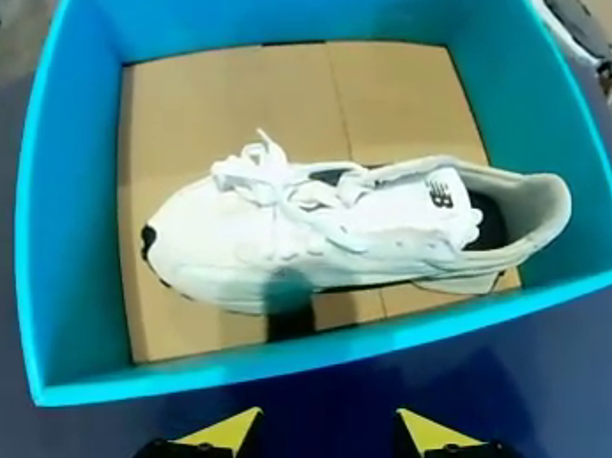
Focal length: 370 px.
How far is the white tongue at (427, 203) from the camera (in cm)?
22.3
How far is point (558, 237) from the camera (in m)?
0.28
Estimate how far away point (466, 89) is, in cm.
35.3
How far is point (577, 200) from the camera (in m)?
0.24
